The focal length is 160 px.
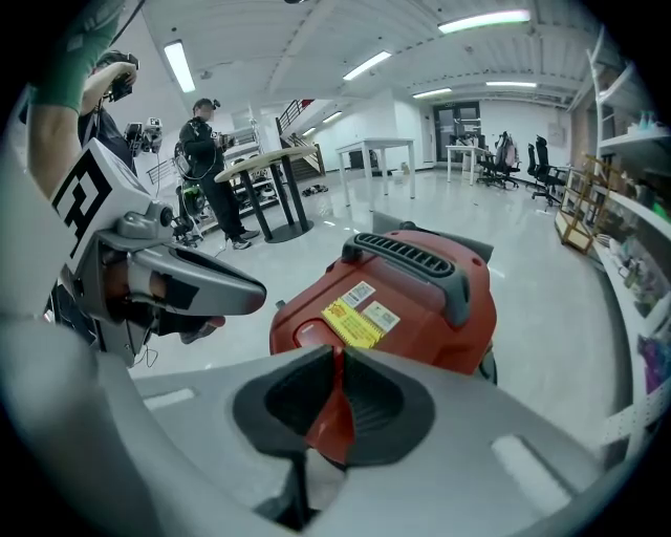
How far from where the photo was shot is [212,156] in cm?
103.9

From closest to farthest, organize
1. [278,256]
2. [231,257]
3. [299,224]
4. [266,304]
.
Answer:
[266,304], [278,256], [231,257], [299,224]

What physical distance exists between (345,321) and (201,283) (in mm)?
126

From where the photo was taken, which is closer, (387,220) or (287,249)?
(387,220)

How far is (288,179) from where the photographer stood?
4.183 ft

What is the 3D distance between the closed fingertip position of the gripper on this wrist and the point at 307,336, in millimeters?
38

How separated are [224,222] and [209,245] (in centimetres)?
112.3

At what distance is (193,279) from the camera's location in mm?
99

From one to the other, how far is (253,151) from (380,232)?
4.17m

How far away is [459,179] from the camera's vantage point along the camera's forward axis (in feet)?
9.37

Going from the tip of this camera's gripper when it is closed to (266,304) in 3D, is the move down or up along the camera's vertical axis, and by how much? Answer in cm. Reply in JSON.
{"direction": "down", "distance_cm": 14.5}

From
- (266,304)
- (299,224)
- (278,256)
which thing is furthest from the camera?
(299,224)

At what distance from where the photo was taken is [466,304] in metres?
0.11

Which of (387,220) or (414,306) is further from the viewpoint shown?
(387,220)

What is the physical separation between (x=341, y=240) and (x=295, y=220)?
107.1 centimetres

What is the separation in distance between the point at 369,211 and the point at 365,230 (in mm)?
541

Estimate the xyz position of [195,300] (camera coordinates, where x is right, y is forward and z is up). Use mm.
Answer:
(-115, 101, -26)

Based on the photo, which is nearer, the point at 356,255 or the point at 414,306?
the point at 414,306

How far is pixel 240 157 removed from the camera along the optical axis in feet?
9.45

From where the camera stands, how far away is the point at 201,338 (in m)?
0.67

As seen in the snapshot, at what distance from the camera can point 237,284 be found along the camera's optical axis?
0.422 feet

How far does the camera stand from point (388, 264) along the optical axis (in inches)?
6.82

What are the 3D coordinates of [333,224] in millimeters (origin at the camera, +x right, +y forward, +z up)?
(-36, 1561, 436)

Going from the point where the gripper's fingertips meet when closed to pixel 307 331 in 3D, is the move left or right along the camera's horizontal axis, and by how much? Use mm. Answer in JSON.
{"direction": "left", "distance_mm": 21}

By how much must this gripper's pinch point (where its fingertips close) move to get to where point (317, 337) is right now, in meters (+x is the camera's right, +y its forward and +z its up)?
(-0.012, 0.031, -0.010)

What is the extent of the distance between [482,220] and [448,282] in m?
1.68

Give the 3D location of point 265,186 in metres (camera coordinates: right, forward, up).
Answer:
(-1.641, 3.210, 1.879)
